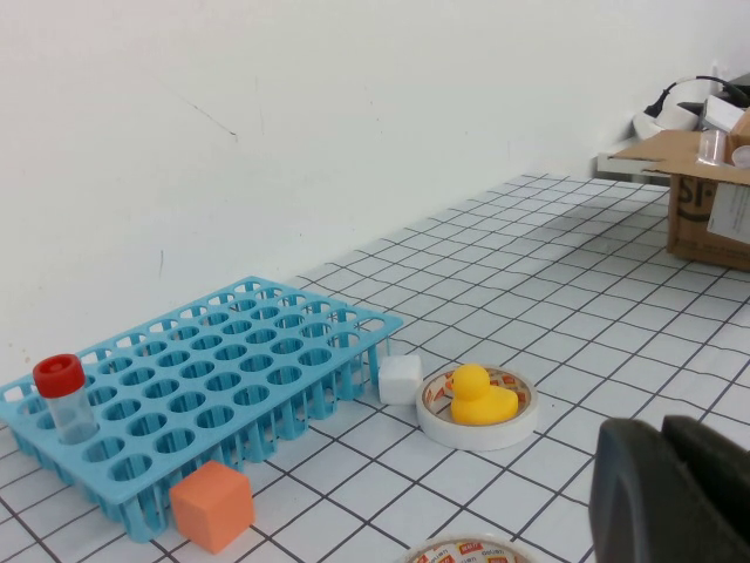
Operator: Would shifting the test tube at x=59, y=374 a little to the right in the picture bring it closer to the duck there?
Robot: yes
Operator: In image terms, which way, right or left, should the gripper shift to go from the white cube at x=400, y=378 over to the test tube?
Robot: left
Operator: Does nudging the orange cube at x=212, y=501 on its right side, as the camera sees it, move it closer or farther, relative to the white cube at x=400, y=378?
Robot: farther
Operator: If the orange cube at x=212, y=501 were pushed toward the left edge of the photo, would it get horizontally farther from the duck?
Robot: yes
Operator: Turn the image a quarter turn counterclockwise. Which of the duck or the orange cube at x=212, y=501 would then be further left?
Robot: the duck
